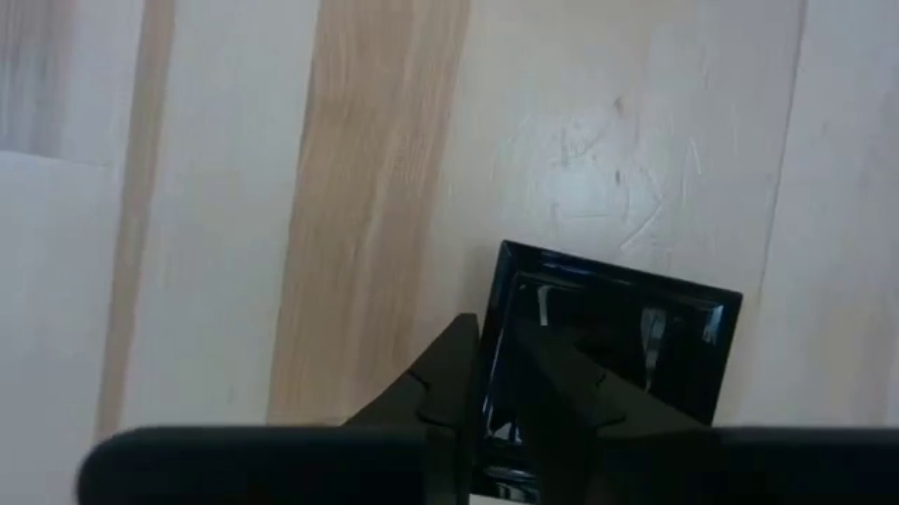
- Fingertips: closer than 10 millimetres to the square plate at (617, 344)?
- Nope
